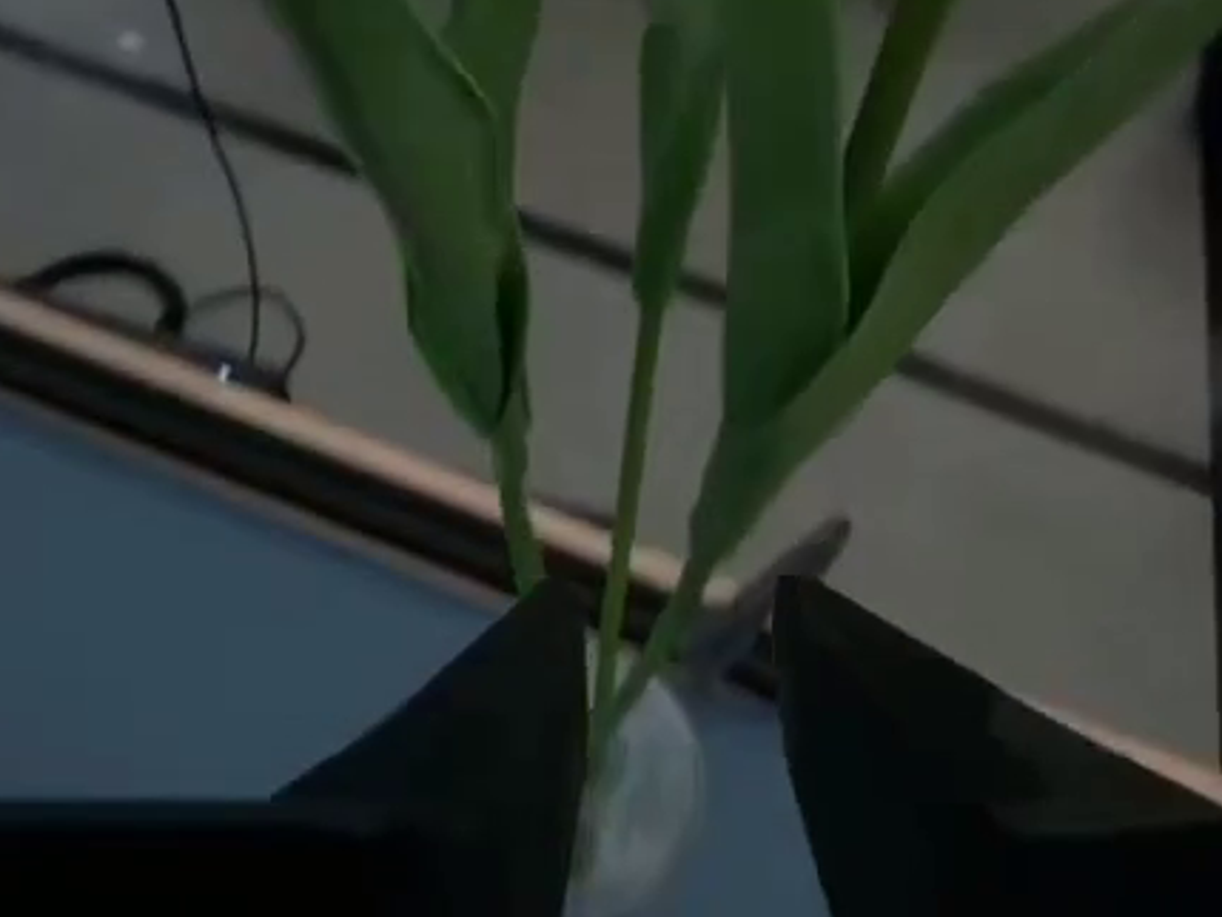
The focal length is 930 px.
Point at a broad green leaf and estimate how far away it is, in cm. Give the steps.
Pixel: (408, 112)
Edges: (372, 184), (495, 130)
Span in pixels = sqrt((495 - 372)**2 + (184 - 130)**2) = 134 px
Actual span ~ 1.9 cm
Distance = focal length * actual span / span in pixels = 930 * 1.9 / 134 = 13.2 cm
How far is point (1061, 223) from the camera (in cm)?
188.9
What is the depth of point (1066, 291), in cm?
177.0
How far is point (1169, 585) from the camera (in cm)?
141.9
